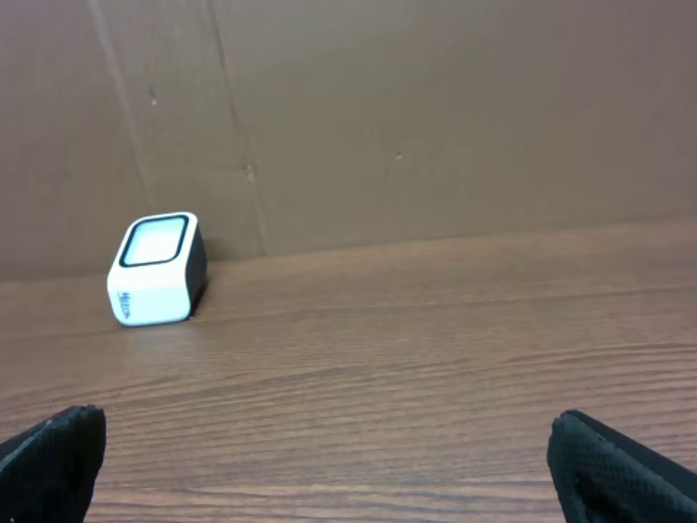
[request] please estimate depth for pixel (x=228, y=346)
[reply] About 461mm from the camera.
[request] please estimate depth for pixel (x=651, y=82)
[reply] About 540mm from the camera.
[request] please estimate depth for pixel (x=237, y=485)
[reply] About 310mm from the camera.
